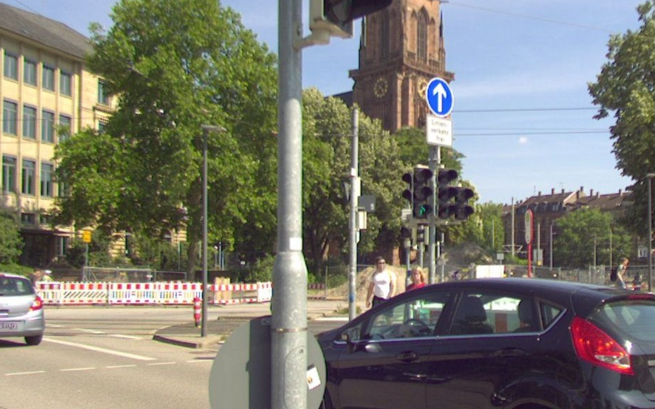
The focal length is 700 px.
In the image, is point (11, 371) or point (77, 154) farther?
point (77, 154)

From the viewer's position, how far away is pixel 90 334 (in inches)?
745

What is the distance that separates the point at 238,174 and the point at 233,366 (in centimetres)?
3413

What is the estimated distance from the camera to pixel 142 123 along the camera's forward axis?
4887 centimetres

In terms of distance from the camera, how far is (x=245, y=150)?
49.4m

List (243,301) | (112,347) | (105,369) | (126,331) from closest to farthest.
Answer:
(105,369), (112,347), (126,331), (243,301)

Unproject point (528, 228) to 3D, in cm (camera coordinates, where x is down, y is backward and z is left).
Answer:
(78, -2361, -696)

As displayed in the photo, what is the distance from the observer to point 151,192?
4707cm

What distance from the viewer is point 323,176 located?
5069cm

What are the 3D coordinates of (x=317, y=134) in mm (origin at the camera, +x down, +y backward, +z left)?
(-5613, -59892, 656)

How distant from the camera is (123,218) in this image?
54.5m

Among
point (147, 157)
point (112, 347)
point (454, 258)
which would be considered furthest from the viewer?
point (454, 258)

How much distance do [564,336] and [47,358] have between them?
10220mm

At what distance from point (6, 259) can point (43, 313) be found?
32.5m

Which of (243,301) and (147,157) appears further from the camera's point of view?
(147,157)

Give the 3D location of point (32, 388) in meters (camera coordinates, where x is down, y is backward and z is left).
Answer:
(2.29, -9.36, 3.69)

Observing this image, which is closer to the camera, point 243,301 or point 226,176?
point 243,301

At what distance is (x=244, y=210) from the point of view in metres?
47.9

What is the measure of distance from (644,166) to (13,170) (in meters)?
48.3

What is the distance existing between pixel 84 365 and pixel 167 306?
2300 centimetres

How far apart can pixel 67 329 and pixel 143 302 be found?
54.6 ft

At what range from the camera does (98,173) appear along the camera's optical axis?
155ft

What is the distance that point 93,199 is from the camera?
1798 inches
